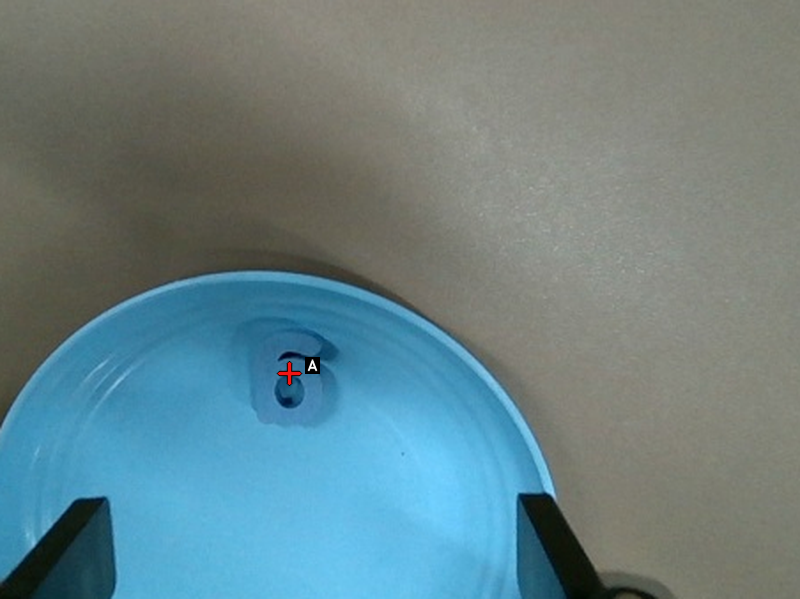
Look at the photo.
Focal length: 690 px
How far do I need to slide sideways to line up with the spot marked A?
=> Looks like 13 millimeters left.
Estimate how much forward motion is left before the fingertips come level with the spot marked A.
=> 71 millimeters forward.
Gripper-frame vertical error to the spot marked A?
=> Move 11 millimeters up.
